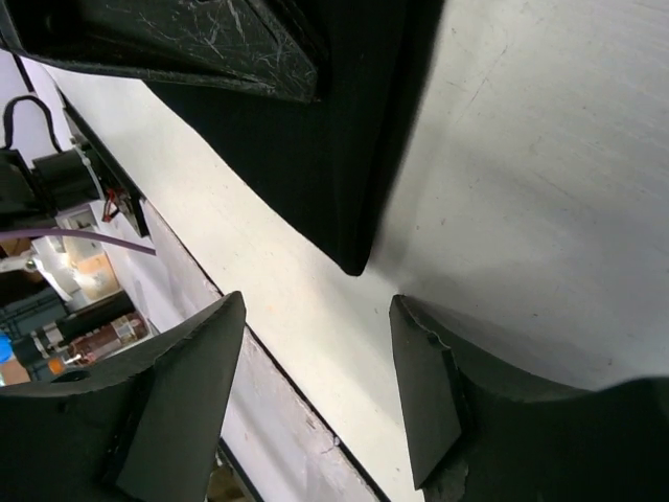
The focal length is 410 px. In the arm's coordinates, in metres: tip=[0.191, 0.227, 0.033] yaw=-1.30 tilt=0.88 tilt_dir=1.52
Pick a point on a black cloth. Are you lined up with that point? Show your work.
Black cloth: at (319, 161)
Where the gripper would land if lowered straight down: (361, 277)
Error right in the picture ~ -0.010 m
Error up in the picture ~ 0.049 m
Picture right, in the arm's axes = (cos(yaw), sin(yaw)) = (cos(-1.30), sin(-1.30)) = (0.267, -0.964)
Picture up, in the arm's axes = (-sin(yaw), cos(yaw)) = (0.964, 0.267)
Move = error right * picture right + error up * picture up = -0.010 * (0.267, -0.964) + 0.049 * (0.964, 0.267) = (0.045, 0.023) m
New position = tip + move = (0.191, 0.227) + (0.045, 0.023) = (0.236, 0.250) m
Distance to move = sqrt(0.045**2 + 0.023**2) = 0.051 m
Lined up (within 0.02 m)? 0.051 >= 0.02, so no
